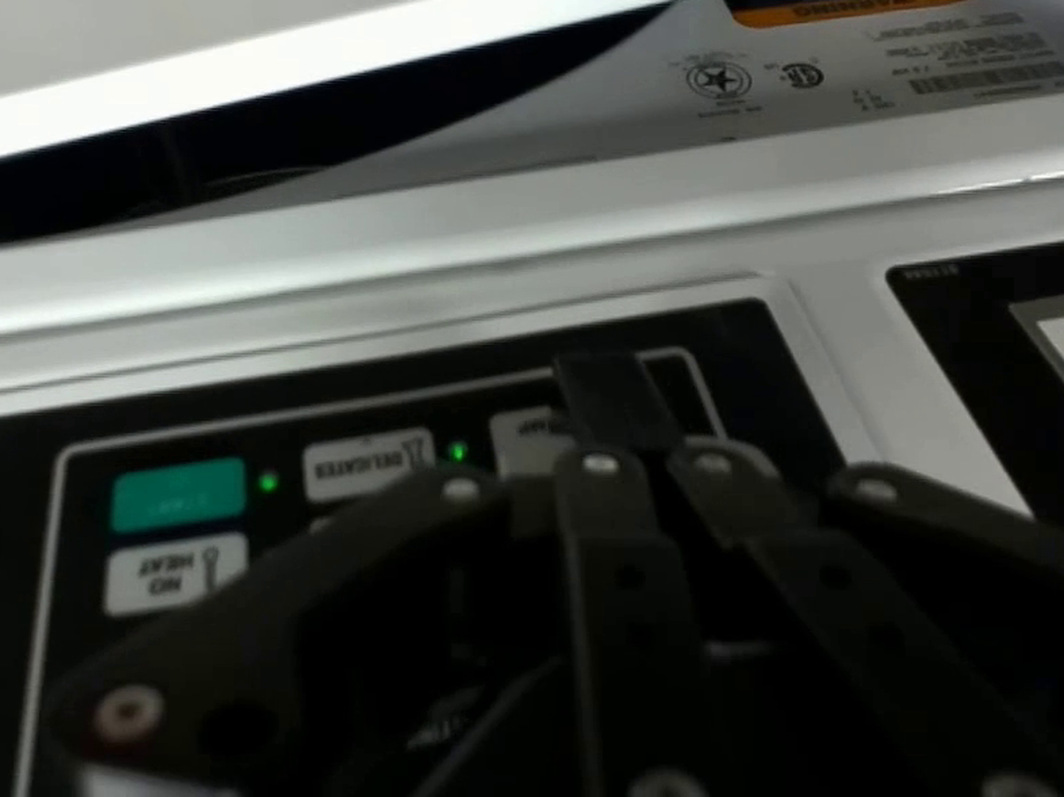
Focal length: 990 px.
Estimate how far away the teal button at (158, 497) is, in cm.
17.7
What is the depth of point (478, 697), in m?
0.121
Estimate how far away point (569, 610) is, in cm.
9.2
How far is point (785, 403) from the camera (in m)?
0.188
